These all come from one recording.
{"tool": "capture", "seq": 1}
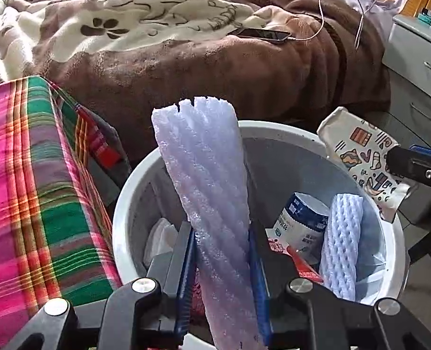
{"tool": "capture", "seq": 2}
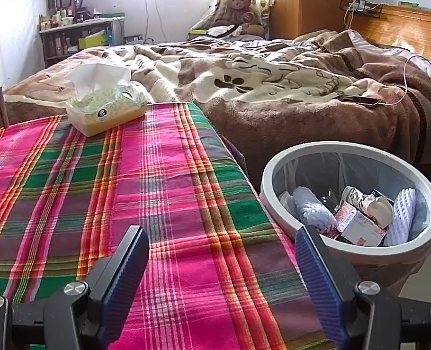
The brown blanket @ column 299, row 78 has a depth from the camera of 37.3 inches.
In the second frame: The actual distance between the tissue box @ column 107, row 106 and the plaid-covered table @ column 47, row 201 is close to 8.4 inches.
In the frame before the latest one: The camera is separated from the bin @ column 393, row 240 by 8.3 inches.
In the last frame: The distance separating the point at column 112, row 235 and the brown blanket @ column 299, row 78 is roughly 34.4 inches.
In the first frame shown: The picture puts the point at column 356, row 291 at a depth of 8.8 inches.
